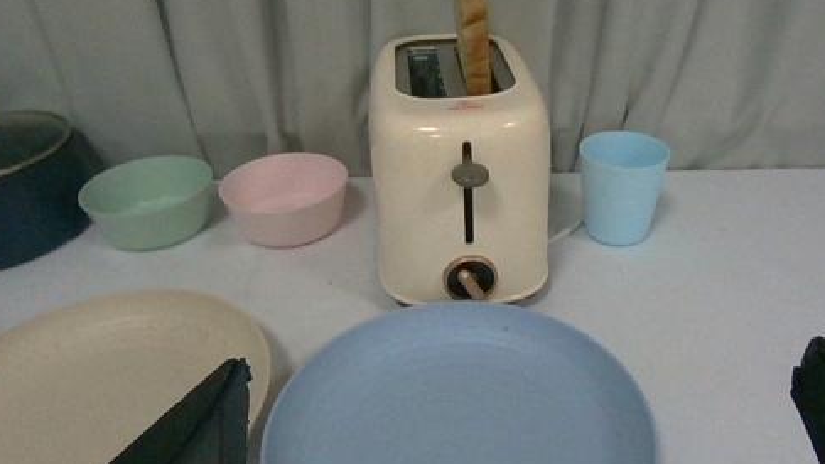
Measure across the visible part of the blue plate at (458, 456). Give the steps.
True size ~ 22.2 cm
Edges: (262, 455), (655, 455)
Size in the image = 655 - 262 = 393 px
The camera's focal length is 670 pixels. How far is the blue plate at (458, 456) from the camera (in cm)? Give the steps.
Depth = focal length * true size / size in the image = 670 * 22.2 / 393 = 37.8 cm
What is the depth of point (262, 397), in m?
0.415
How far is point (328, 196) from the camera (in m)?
0.604
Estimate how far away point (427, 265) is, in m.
0.488
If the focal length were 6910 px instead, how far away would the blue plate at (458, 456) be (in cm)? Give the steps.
Depth = focal length * true size / size in the image = 6910 * 22.2 / 393 = 390.3 cm
